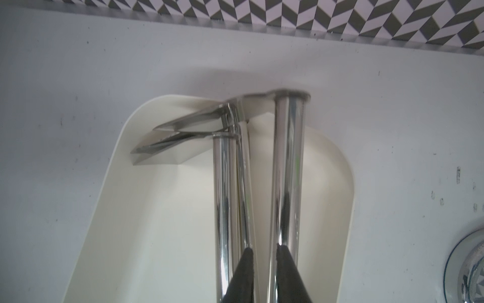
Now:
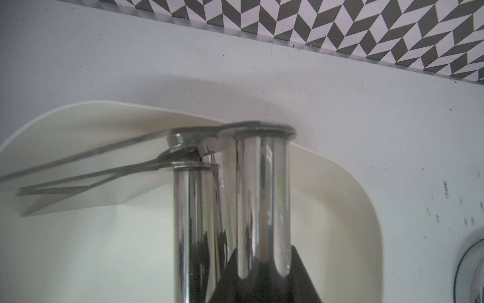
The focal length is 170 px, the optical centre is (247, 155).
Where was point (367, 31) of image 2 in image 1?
[390, 14]
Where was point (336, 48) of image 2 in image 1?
[359, 32]
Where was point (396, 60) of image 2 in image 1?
[427, 40]
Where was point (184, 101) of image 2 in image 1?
[218, 91]
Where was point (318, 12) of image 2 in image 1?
[336, 2]
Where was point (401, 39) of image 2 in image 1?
[430, 17]
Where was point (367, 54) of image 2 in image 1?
[393, 35]
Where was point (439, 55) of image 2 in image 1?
[480, 31]
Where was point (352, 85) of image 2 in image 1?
[373, 69]
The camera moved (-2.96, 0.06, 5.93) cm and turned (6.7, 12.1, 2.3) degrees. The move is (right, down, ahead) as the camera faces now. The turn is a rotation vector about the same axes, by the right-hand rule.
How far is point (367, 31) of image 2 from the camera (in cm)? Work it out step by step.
In image 1: (390, 14)
Lens distortion: small, but non-square pixels can throw off triangulation
Depth ≈ 23.9 cm
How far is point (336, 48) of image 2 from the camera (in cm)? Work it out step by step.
In image 1: (359, 32)
Lens distortion: small, but non-square pixels can throw off triangulation
Depth ≈ 26.1 cm
